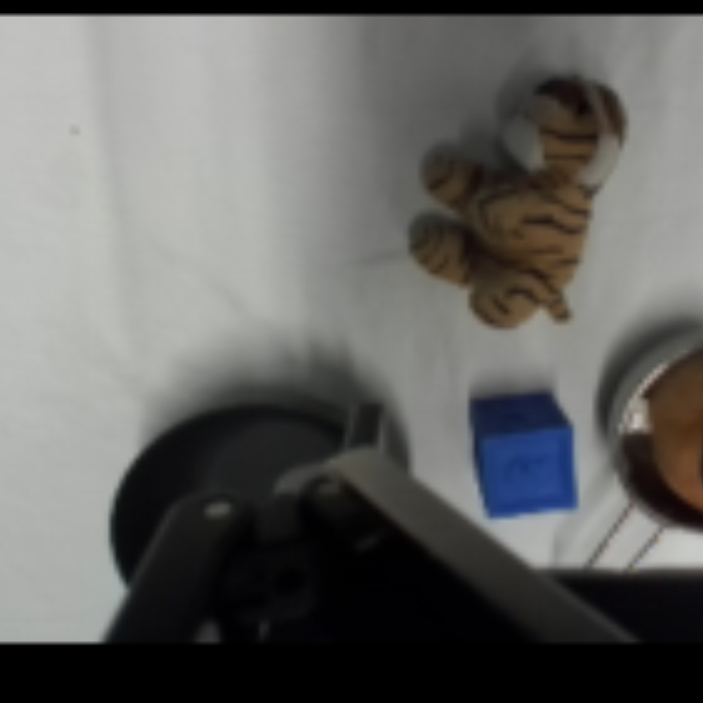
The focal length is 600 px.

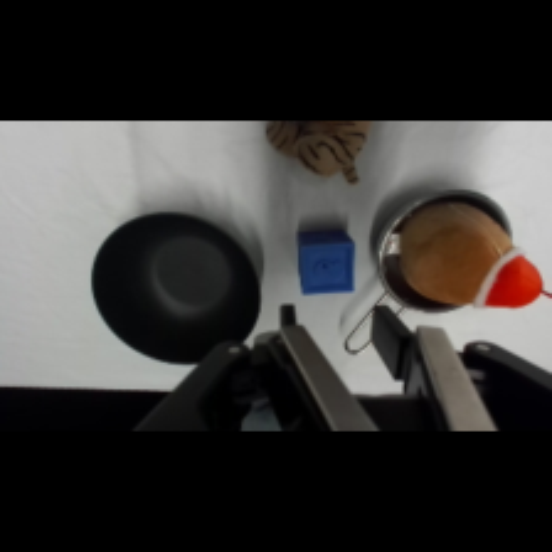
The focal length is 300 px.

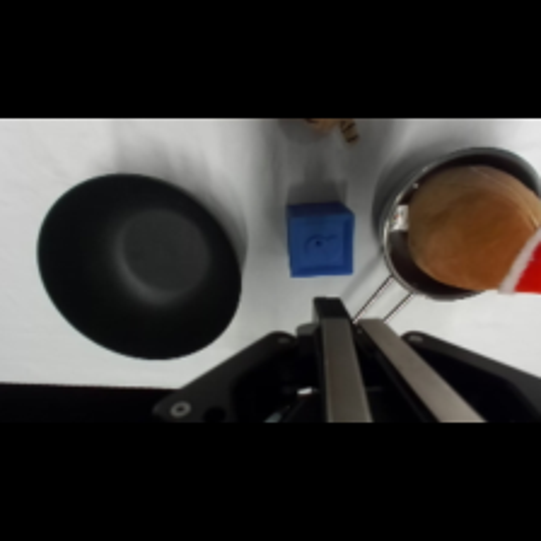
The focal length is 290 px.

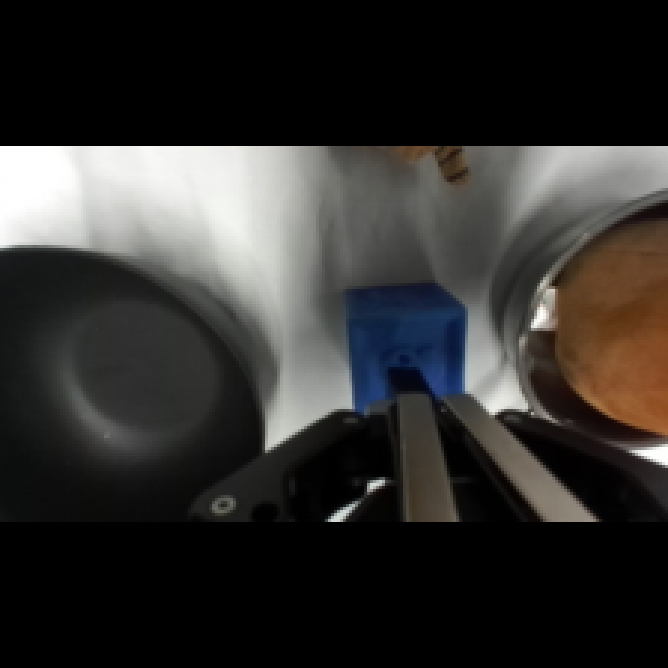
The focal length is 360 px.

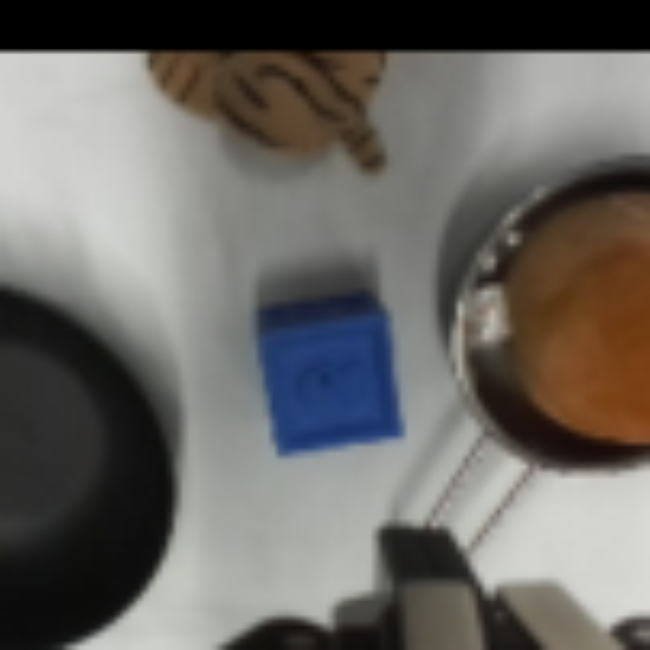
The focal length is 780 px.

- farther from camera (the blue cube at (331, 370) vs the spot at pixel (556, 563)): The spot at pixel (556, 563).
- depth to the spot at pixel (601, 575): 16.6 in.
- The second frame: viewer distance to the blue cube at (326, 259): 12.3 in.
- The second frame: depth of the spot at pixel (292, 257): 14.2 in.
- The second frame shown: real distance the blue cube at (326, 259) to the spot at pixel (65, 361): 15.5 in.
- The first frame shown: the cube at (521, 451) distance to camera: 13.8 in.
